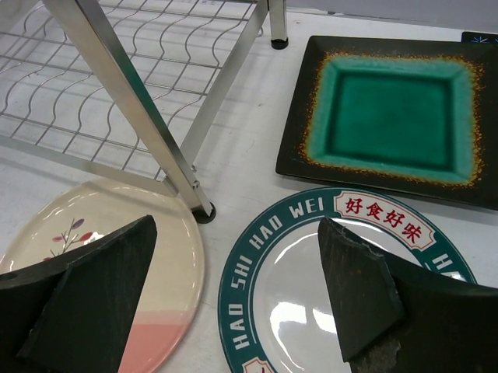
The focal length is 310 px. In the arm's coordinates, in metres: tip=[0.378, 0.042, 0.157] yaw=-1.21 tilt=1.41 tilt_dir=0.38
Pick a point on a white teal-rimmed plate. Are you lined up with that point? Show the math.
White teal-rimmed plate: pixel (275, 318)
Going straight down, the gripper lands at: (262, 285)
Gap right in the picture: about 0.010 m
Gap up in the picture: about -0.026 m
Picture right, in the arm's axes = (cos(yaw), sin(yaw)) = (cos(-1.21), sin(-1.21)) = (0.353, -0.936)
Picture up, in the arm's axes = (-sin(yaw), cos(yaw)) = (0.936, 0.353)
Move = gap right * picture right + gap up * picture up = 0.010 * (0.353, -0.936) + (-0.026) * (0.936, 0.353) = (-0.021, -0.019) m
New position = tip + move = (0.378, 0.042) + (-0.021, -0.019) = (0.357, 0.023) m
Length of the move = sqrt((-0.021)^2 + (-0.019)^2) = 0.028 m
Lined up (within 0.02 m)? 0.028 >= 0.02, so no
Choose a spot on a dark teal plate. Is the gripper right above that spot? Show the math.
Dark teal plate: pixel (390, 114)
Going straight down, the gripper lands at: (262, 285)
Gap right in the picture: about 0.140 m
Gap up in the picture: about 0.172 m
Picture right, in the arm's axes = (cos(yaw), sin(yaw)) = (cos(-1.21), sin(-1.21)) = (0.353, -0.936)
Picture up, in the arm's axes = (-sin(yaw), cos(yaw)) = (0.936, 0.353)
Move = gap right * picture right + gap up * picture up = 0.140 * (0.353, -0.936) + 0.172 * (0.936, 0.353) = (0.210, -0.070) m
New position = tip + move = (0.378, 0.042) + (0.210, -0.070) = (0.588, -0.028) m
Length of the move = sqrt(0.210^2 + (-0.070)^2) = 0.221 m
Lined up (within 0.02 m)? 0.221 >= 0.02, so no
